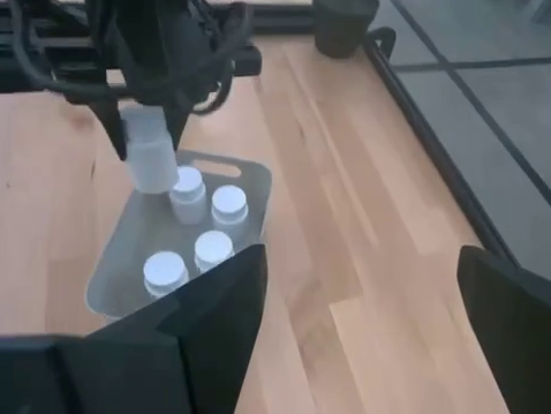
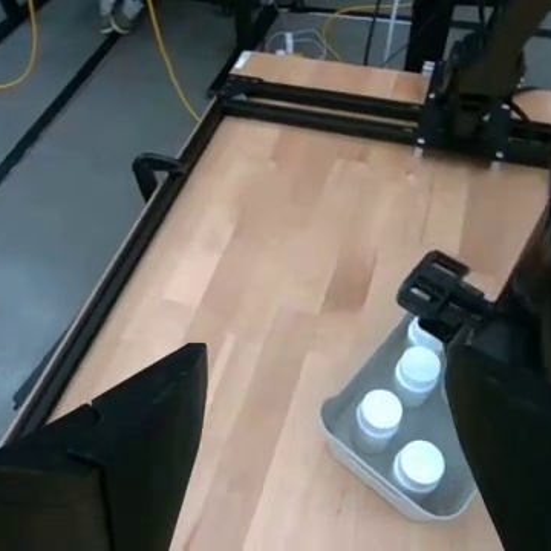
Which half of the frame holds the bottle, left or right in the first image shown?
Left

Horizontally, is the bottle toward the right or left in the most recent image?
Right

